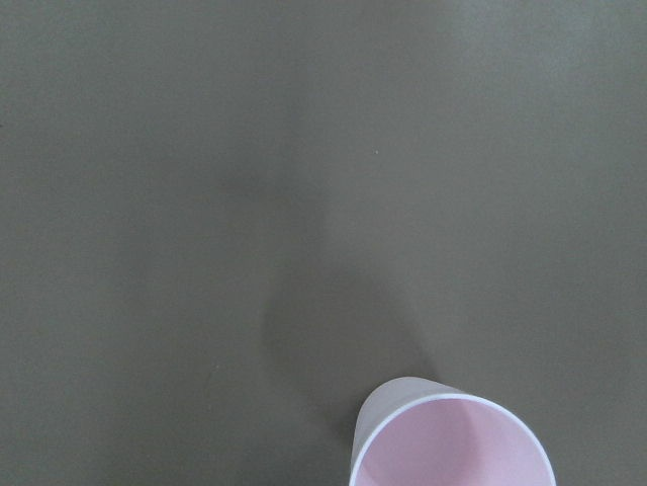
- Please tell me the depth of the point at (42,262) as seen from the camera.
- That's 255 millimeters.
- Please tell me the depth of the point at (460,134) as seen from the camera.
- That's 265 millimeters.
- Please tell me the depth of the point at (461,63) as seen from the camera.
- That's 268 millimeters.
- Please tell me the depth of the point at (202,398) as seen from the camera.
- That's 250 millimeters.
